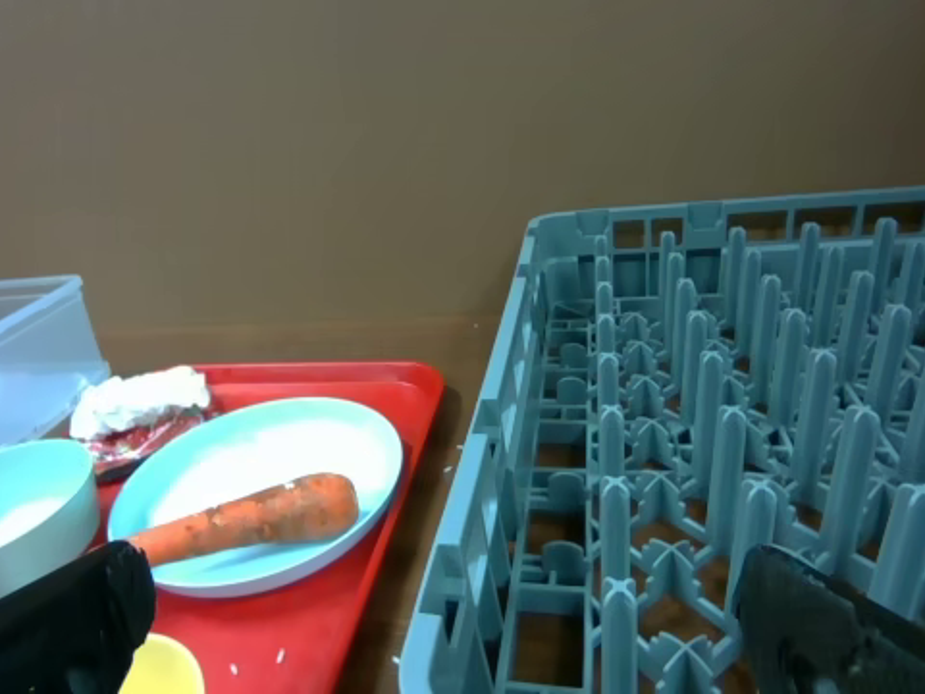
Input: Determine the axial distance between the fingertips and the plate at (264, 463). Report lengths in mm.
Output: Roughly 292 mm.
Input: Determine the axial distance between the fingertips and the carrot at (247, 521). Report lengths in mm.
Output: Roughly 194 mm.
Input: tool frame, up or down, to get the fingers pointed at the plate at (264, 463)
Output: In the tool frame, the vertical direction toward the plate at (264, 463) is down.
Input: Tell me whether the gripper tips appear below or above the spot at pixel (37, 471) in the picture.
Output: The gripper tips appear below the spot at pixel (37, 471) in the picture.
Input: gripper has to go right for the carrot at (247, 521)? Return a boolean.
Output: False
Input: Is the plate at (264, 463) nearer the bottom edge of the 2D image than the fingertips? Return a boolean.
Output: False.
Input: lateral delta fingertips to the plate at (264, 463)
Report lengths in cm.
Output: About 13 cm to the left, I think.
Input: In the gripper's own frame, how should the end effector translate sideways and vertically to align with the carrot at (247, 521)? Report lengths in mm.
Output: The gripper should go 105 mm to the left and 154 mm down.
